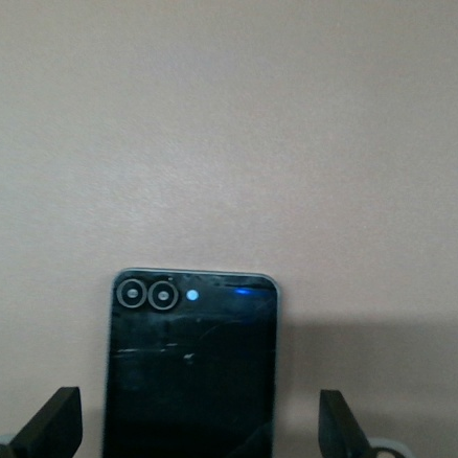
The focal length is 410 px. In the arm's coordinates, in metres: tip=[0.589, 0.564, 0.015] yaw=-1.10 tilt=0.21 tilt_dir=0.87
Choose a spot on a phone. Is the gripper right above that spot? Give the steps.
Phone: pixel (189, 394)
Where the gripper would land: (206, 395)
Error right in the picture ≈ -0.007 m
Error up in the picture ≈ 0.000 m
Picture right, in the arm's axes = (cos(yaw), sin(yaw)) = (cos(-1.10), sin(-1.10)) = (0.454, -0.891)
Picture up, in the arm's axes = (-sin(yaw), cos(yaw)) = (0.891, 0.454)
Move = error right · picture right + error up · picture up = -0.007 · (0.454, -0.891) + 0.000 · (0.891, 0.454) = (-0.003, 0.006) m
Goal = tip + move = (0.589, 0.564) + (-0.003, 0.006) = (0.586, 0.570) m
Length of the move = √((-0.003)² + 0.006²) = 0.007 m
Lined up (within 0.02 m)? 0.007 < 0.02, so yes
